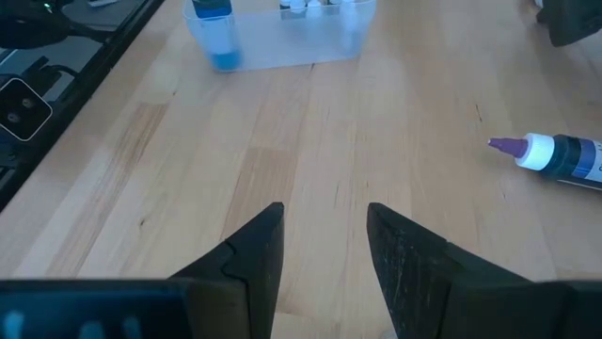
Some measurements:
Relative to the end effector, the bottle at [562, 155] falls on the right.
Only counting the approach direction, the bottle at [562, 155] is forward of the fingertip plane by 0.113 metres.
